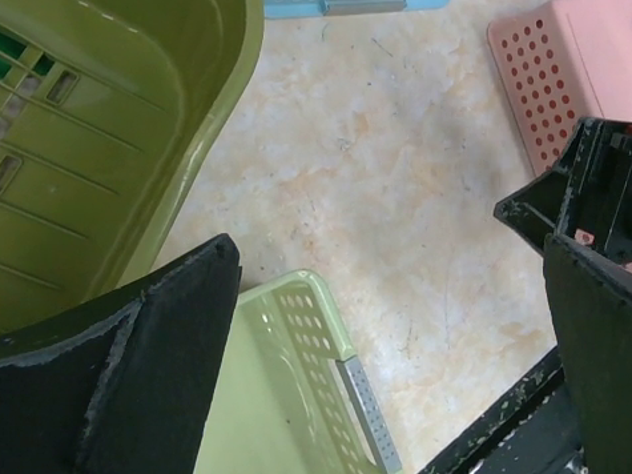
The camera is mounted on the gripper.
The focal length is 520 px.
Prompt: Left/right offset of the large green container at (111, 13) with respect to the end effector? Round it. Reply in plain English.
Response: The side offset from the fingertips to the large green container at (111, 13) works out to 19 centimeters left.

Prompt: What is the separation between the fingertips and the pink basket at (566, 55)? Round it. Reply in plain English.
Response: The gap between the jaw tips and the pink basket is about 38 centimeters.

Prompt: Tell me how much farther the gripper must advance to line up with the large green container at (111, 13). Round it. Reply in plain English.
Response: Looking down the gripper's axis, the fingertips are behind the large green container at (111, 13) by 23 centimeters.

